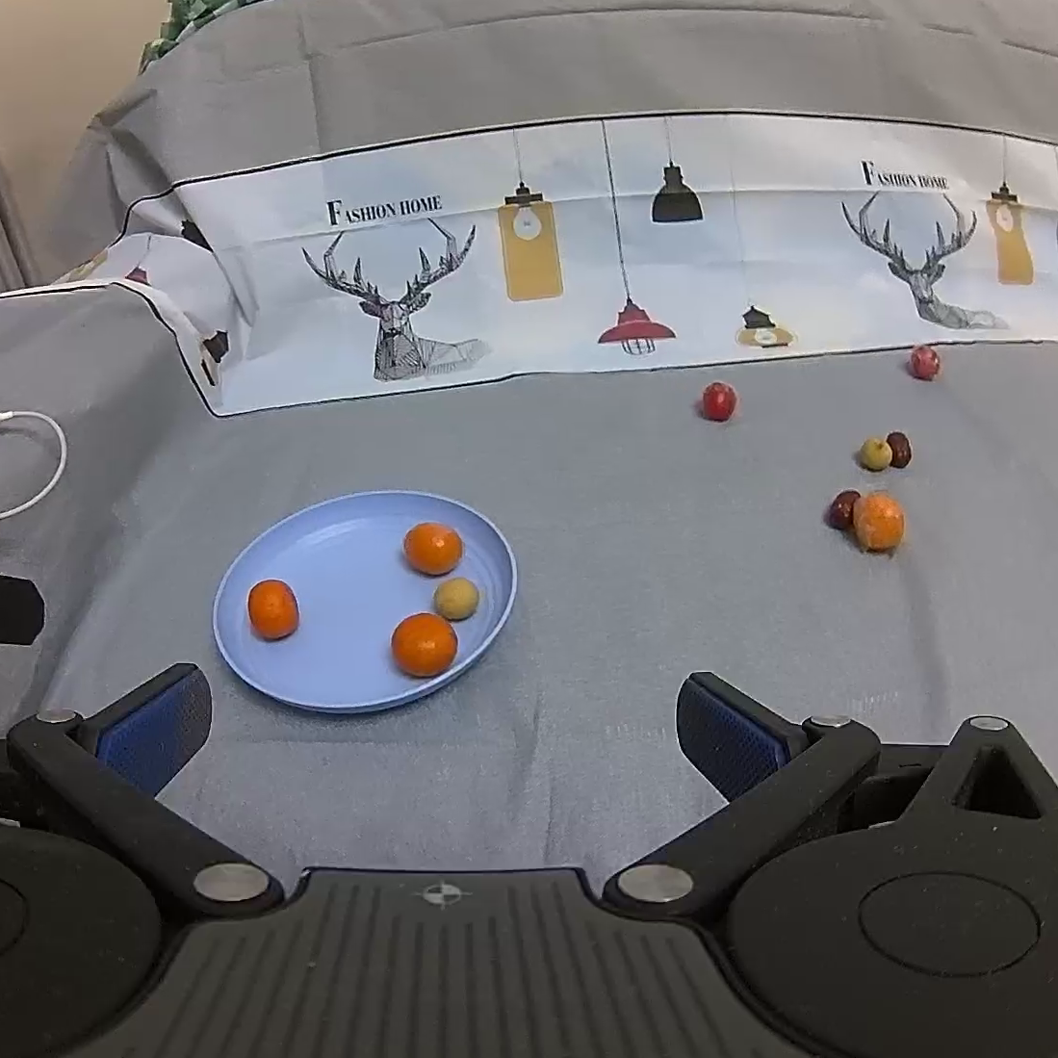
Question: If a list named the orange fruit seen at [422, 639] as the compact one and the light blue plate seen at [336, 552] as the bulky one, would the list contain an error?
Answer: no

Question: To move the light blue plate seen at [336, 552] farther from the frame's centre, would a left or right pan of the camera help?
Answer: right

